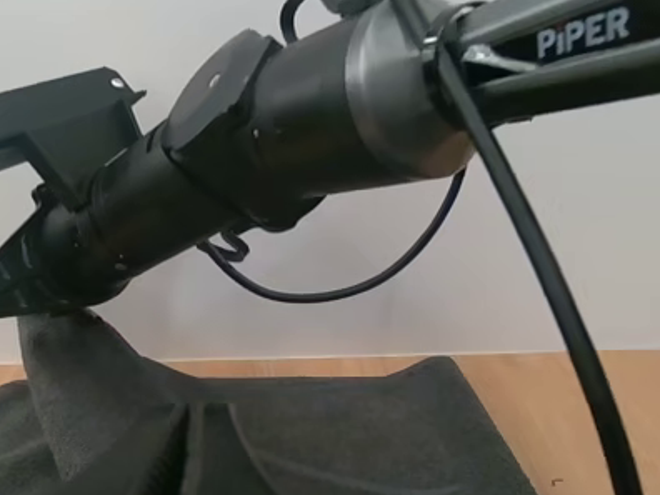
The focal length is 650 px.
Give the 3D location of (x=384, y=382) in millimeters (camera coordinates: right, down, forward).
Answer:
(40, 102, 492)

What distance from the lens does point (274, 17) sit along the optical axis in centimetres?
42.6

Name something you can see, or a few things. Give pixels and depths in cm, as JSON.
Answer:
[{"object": "peak", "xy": [70, 355], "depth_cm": 35.6}, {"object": "towel", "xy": [367, 480], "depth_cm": 39.9}]

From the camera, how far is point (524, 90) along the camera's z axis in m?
0.20

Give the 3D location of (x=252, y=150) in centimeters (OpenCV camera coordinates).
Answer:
(-3.0, -3.7, 24.9)

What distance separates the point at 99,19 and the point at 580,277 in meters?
0.40

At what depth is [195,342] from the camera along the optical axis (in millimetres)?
520

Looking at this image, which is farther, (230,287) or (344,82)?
(230,287)

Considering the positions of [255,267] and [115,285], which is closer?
[115,285]

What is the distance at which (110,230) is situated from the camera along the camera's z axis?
0.975 ft

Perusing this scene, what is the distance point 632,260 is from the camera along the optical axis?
1.722ft

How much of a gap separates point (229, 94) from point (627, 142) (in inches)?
13.63

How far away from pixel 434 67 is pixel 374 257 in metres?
0.30

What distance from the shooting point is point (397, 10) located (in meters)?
0.22

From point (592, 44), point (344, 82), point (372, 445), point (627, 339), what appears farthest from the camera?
point (627, 339)

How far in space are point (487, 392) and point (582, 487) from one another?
0.10m

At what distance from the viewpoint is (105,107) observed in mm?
339

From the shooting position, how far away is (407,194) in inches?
19.14
